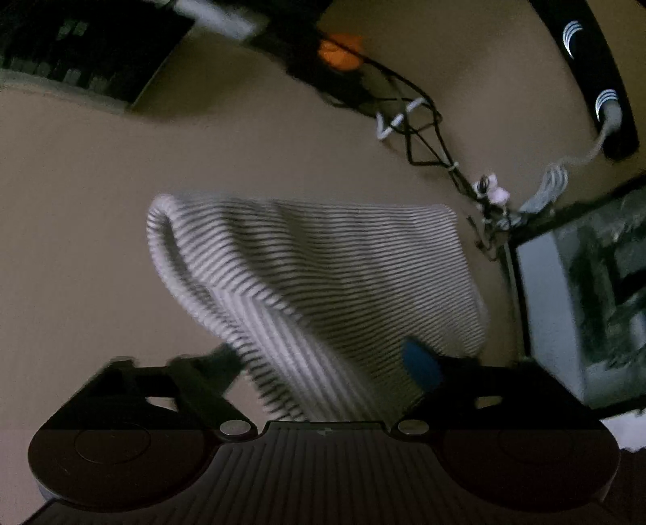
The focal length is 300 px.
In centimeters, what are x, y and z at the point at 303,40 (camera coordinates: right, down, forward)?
(-2.4, -27.6, 29.2)

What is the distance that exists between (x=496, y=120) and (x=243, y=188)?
39.8cm

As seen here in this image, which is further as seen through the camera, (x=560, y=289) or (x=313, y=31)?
(x=560, y=289)

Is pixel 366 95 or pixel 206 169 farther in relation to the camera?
pixel 366 95

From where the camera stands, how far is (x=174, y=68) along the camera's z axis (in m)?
0.210

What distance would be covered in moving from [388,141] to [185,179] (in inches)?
11.17

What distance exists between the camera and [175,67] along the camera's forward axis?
0.694 ft

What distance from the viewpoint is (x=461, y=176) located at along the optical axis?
0.456 metres

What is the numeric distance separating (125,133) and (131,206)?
0.062 m

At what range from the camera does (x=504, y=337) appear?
413 millimetres

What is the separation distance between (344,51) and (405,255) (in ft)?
0.838

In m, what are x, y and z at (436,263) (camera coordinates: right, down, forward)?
(0.100, -0.004, 0.256)

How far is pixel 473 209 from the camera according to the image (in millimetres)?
479

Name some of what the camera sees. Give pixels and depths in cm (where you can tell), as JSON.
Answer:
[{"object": "dark-framed panel", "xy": [586, 303]}, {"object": "tan table", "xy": [81, 242], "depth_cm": 13.3}, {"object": "black power strip", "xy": [598, 81]}, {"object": "grey-and-white striped knit garment", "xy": [323, 263]}, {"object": "dark keyboard", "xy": [81, 53]}]

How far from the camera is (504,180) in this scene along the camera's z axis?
461 millimetres

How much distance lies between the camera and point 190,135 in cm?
20.3

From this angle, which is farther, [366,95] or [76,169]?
[366,95]

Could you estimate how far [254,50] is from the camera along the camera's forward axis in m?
0.284
